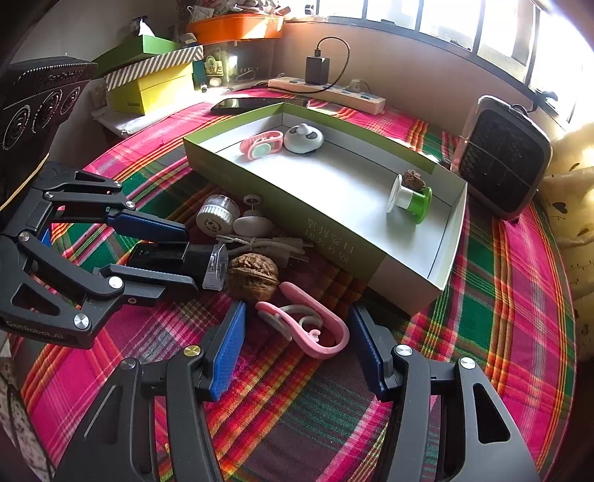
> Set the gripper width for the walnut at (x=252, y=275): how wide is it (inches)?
~1.1 inches
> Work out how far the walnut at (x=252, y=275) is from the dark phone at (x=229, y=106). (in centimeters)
~32.5 centimeters
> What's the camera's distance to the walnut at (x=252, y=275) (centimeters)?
~11.6 centimeters
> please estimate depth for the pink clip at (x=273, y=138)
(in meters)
~0.216 meters
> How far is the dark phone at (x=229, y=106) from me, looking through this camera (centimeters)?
~31.0 centimeters
